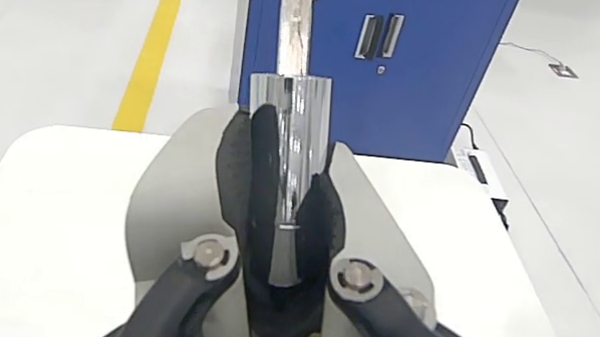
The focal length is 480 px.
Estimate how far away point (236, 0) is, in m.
2.43
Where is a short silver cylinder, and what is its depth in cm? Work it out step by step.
Position in the image: (303, 101)
Opposite edges: (290, 76), (290, 285)
Apparent span = 285 − 76 = 209 px
Actual span ≈ 4.7 cm
Distance = focal length × actual span / apparent span = 480 × 4.7 / 209 = 10.8 cm
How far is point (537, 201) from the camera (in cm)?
165.1
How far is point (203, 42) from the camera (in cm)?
203.9
